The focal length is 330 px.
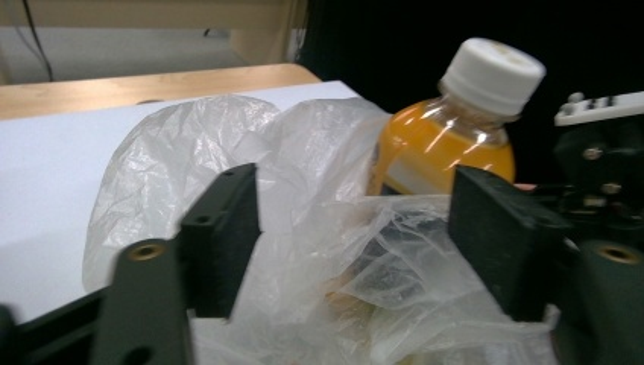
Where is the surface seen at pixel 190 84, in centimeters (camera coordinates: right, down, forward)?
(-16.6, -12.4, 41.6)

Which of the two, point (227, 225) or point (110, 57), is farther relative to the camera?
point (110, 57)

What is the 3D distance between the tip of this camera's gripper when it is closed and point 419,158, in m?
0.04

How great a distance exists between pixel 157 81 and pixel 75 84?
0.08m

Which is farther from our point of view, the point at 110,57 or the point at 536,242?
the point at 110,57

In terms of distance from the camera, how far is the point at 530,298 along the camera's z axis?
7.2 centimetres

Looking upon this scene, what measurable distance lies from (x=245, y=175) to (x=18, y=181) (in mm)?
232

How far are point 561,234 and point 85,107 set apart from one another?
1.329 ft

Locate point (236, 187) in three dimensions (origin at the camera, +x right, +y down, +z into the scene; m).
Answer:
(-0.023, 0.001, 0.086)

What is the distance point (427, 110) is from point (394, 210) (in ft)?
0.14

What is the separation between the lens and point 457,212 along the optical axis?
0.10 metres

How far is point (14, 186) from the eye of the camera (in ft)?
0.74

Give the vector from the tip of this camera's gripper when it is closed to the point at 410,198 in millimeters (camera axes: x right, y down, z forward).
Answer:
(22, -2, 4)

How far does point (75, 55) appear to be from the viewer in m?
1.69

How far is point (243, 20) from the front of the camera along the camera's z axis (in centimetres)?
154.2

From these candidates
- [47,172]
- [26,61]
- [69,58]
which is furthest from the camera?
[69,58]

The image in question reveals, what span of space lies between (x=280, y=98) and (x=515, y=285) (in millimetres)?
370

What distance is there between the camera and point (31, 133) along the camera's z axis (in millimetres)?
265

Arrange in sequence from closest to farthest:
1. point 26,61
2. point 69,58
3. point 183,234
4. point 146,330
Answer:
1. point 146,330
2. point 183,234
3. point 26,61
4. point 69,58

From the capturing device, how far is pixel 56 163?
9.74 inches

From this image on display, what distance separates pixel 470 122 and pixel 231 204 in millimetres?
95

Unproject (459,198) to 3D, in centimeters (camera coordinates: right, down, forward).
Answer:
(4.0, 0.5, 9.6)

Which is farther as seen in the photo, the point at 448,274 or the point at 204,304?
the point at 448,274

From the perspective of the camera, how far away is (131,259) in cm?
6.5

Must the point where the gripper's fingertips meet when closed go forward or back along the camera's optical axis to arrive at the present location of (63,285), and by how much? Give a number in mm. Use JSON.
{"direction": "forward", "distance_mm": 71}

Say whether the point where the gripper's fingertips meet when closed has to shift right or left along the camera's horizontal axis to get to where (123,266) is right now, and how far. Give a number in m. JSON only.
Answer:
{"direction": "left", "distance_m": 0.047}

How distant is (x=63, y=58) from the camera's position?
64.77 inches
